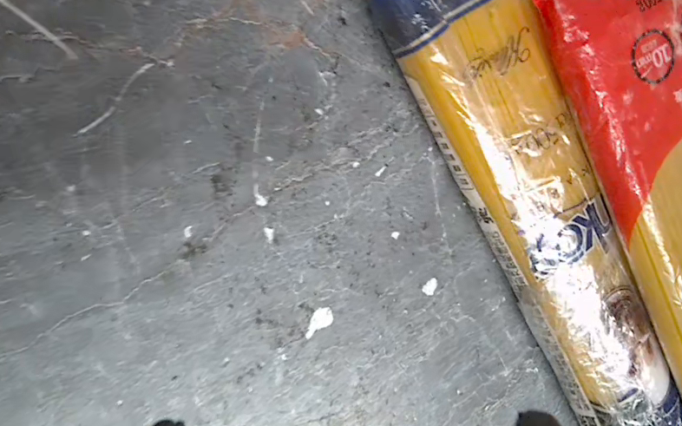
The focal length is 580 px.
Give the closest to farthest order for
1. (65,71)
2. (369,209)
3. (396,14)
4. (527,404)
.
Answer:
1. (65,71)
2. (396,14)
3. (369,209)
4. (527,404)

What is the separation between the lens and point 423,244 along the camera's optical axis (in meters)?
0.255

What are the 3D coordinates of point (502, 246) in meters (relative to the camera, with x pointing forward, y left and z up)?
(0.254, -0.070, -0.012)

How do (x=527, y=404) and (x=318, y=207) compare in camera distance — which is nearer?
(x=318, y=207)

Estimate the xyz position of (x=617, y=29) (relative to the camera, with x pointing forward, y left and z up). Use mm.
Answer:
(222, -110, 69)

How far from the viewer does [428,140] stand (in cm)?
25.3

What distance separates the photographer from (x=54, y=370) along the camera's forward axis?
19.8 cm

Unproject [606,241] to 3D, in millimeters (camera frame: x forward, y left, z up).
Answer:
(255, -116, -10)

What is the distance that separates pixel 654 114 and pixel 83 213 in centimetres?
22.0

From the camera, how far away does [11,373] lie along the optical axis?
0.193m

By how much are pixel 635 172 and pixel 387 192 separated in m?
0.102

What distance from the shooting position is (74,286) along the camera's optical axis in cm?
19.8

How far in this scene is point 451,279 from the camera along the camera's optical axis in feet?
0.859

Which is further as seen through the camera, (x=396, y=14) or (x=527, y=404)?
(x=527, y=404)

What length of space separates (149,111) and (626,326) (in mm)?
217

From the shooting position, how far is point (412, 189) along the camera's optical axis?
251 mm

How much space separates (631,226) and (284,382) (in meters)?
0.153

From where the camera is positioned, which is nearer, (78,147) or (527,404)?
(78,147)

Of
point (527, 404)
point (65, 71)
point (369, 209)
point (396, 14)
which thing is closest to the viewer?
point (65, 71)

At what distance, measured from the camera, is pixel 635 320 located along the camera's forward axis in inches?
10.42

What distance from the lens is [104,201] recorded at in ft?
0.656

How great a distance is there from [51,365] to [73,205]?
0.158 feet

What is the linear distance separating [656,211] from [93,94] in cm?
22.2
